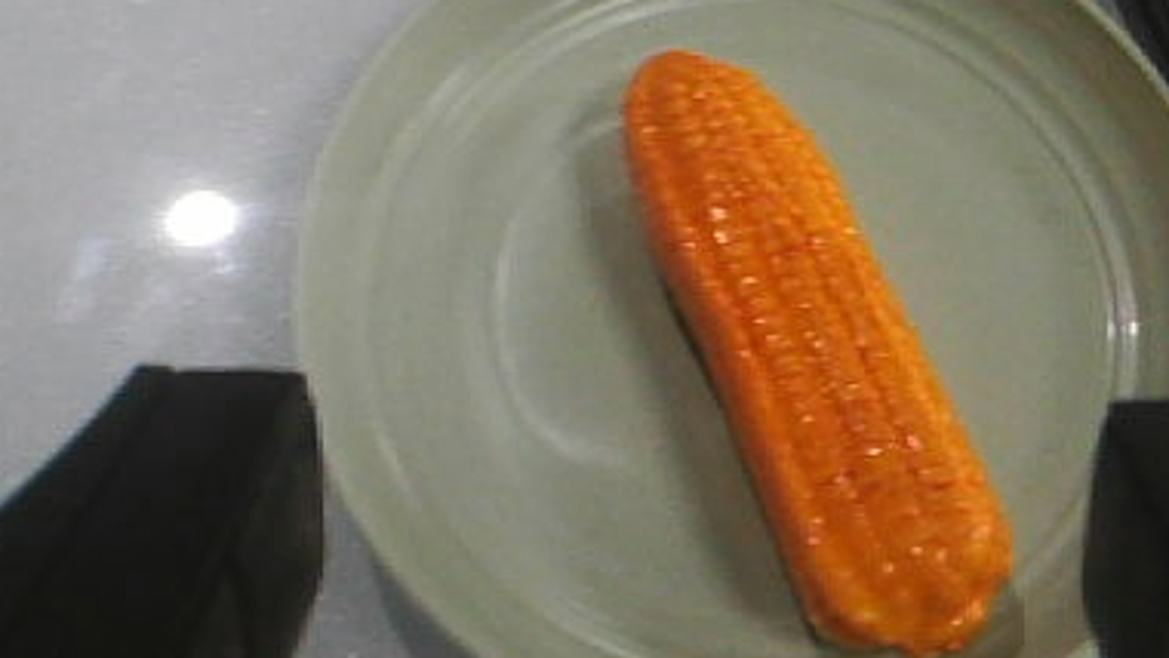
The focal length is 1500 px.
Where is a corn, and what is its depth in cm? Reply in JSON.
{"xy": [878, 496], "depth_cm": 27.3}
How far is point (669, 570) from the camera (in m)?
0.30
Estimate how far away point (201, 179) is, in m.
0.34
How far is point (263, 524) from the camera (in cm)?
9.5
